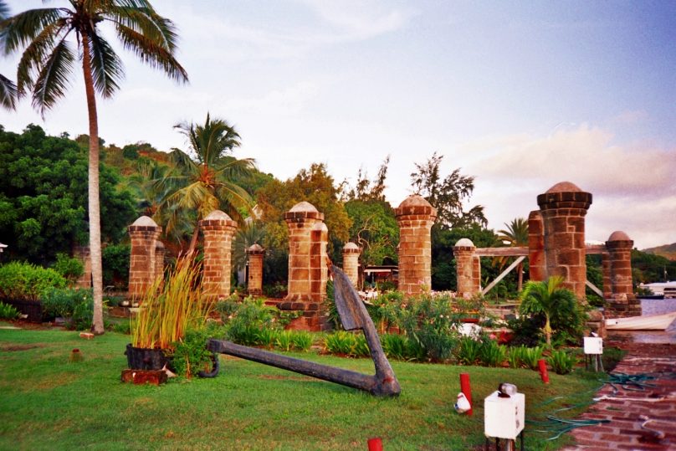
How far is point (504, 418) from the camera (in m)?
3.32
